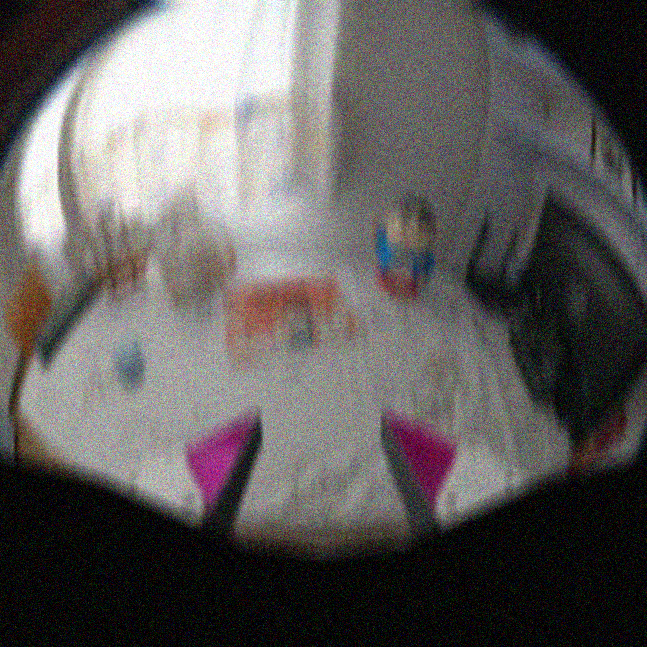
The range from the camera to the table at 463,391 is 41.1 cm.
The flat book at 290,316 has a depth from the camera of 50.2 cm.
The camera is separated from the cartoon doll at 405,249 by 48.5 cm.
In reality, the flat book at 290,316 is 25.5 cm wide.
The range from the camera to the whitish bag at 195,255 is 45.6 cm.
